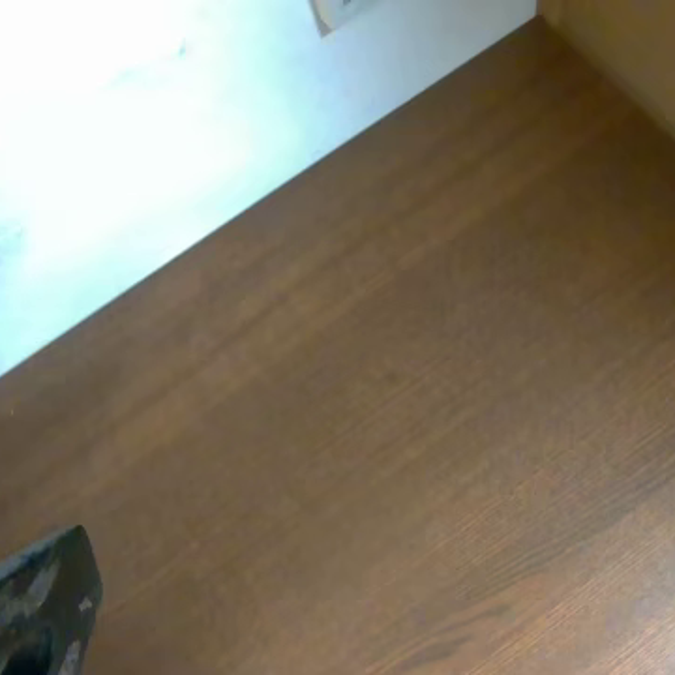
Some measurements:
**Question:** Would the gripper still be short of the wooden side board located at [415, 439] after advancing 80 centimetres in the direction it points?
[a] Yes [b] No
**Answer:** [b] No

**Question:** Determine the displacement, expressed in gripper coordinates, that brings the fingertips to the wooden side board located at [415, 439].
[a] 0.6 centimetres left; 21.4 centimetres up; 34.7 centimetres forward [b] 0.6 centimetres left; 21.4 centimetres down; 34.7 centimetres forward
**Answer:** [b] 0.6 centimetres left; 21.4 centimetres down; 34.7 centimetres forward

